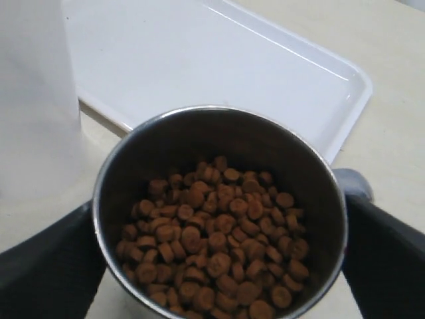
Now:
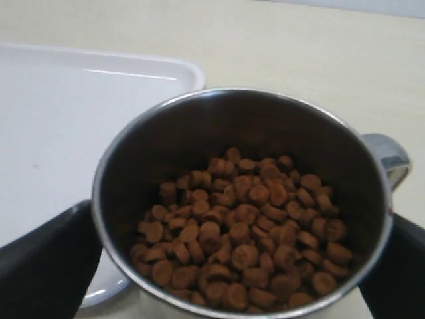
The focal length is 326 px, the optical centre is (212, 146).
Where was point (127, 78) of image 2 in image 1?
[290, 31]
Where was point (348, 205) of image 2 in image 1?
on the gripper
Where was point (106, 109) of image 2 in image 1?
[279, 52]
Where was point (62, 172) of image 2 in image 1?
[259, 90]
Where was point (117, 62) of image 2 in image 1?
[281, 15]
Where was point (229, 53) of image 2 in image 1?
[367, 33]
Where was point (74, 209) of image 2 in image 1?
on the gripper
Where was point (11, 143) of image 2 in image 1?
[217, 58]
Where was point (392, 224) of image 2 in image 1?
on the gripper
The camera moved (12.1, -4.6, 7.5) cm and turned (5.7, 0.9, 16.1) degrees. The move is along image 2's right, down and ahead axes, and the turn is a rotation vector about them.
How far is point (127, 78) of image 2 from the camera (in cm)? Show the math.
Match in image 1: (290, 31)
Lens distortion: small
With the camera's turn undone = (290, 31) rotated by (-5.7, -0.9, -16.1) degrees = (253, 51)
Disparity in x = 253 - 127 = 126 px
Pixels from centre = 253 - 212 = 41 px
Depth = (focal length * move right - pixels from centre * move ahead) / disparity = (326 * 12.1 - 41 * 7.5) / 126 = (3944.6 - 307.5) / 126 = 3637.1 / 126 = 28.9 cm
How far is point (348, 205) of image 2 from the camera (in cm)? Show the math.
Match in image 1: it moves with the camera, so can't triangulate
Depth by eye ≈ 11.4 cm
